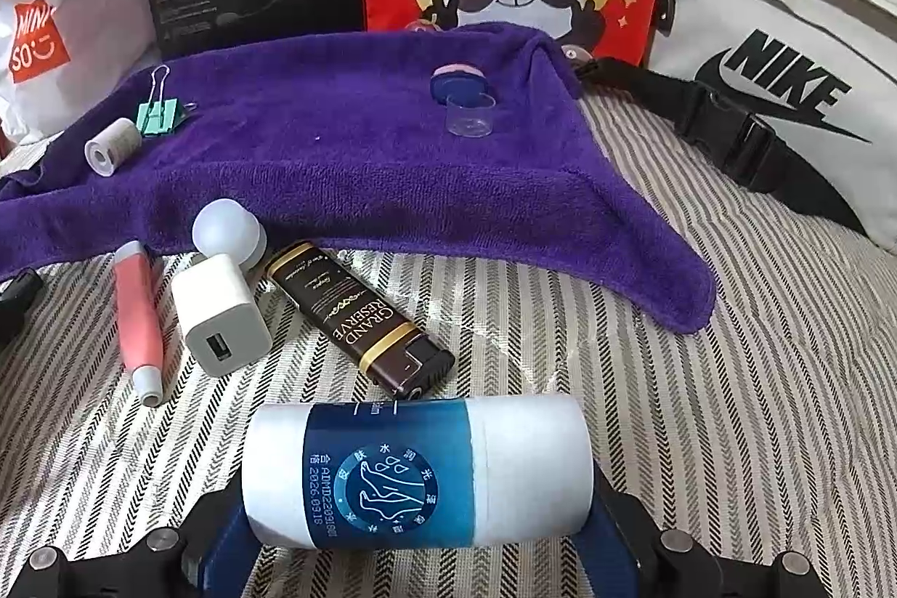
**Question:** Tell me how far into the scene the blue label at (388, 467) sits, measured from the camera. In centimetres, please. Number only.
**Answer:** 9

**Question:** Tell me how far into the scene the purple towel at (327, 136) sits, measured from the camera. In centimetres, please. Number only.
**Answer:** 23

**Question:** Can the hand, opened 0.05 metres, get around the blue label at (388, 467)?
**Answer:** Yes.

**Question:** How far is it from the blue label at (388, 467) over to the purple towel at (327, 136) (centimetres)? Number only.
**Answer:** 20

